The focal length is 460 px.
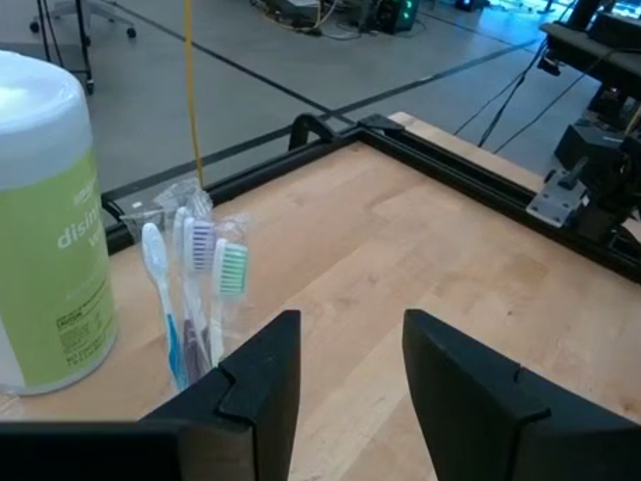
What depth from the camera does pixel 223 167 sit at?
225.8 centimetres

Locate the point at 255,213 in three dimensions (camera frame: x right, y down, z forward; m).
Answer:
(-0.078, -0.032, 0.548)

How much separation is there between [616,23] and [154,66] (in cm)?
284.0

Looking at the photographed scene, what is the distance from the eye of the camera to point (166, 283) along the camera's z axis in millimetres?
255

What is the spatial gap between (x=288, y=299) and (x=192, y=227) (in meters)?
0.240

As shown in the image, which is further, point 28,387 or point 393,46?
point 393,46

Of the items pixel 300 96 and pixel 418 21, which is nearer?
pixel 300 96

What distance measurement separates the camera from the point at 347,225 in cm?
56.4

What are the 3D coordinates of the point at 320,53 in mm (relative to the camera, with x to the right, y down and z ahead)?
(-3, -1592, 3890)

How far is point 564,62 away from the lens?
3.577 feet

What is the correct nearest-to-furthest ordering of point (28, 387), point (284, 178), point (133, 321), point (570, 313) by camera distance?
point (28, 387) → point (133, 321) → point (570, 313) → point (284, 178)

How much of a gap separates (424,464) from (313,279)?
20.6cm

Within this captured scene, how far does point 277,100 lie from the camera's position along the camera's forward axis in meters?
3.021

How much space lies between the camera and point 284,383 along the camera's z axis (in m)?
0.078

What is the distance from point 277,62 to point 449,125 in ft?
4.672

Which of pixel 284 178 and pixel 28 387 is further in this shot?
pixel 284 178

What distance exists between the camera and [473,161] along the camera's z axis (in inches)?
28.94

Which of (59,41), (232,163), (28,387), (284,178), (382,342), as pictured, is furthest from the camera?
(59,41)

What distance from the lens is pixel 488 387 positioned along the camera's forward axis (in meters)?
0.068

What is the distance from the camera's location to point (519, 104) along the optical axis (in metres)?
3.719

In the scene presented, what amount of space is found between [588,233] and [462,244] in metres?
0.178

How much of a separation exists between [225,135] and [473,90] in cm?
234.5

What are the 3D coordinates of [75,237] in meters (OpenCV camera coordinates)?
(-0.149, -0.002, 0.270)
